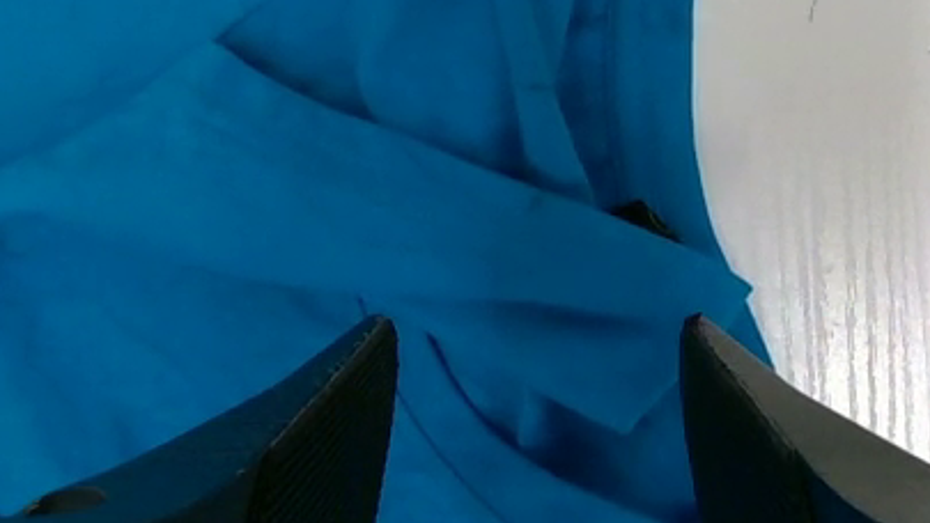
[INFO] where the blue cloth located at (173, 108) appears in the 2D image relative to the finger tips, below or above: above
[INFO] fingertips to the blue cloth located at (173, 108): 12 centimeters
